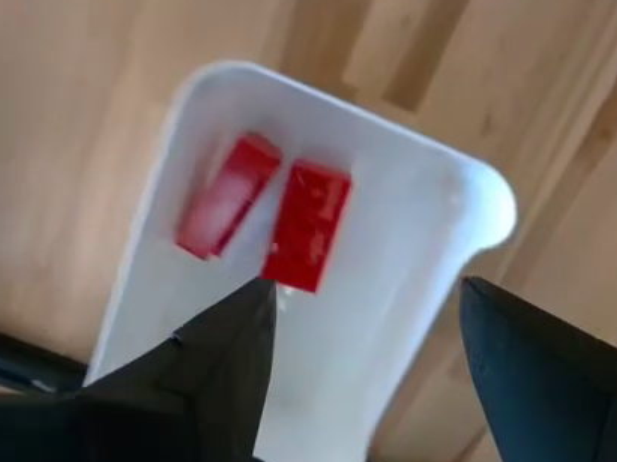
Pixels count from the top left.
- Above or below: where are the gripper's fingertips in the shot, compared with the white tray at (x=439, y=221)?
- Below.
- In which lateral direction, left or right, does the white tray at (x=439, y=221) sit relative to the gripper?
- Right.
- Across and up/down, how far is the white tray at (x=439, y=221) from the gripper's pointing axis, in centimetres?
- Right 5.0 centimetres, down 4.1 centimetres.
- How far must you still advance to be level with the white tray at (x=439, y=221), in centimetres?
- 16.2 centimetres.
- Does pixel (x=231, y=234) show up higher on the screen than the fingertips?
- Yes.
